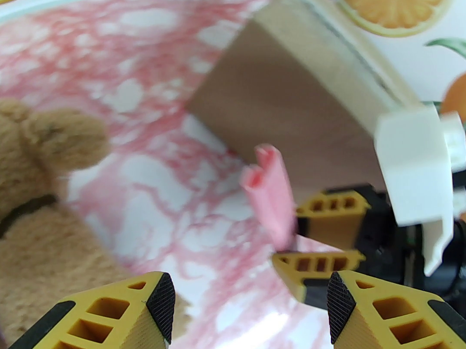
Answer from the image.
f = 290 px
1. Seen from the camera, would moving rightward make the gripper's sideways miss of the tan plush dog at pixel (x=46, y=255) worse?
yes
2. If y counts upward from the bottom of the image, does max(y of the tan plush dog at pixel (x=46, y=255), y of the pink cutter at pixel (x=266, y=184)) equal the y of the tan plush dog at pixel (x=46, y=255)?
no
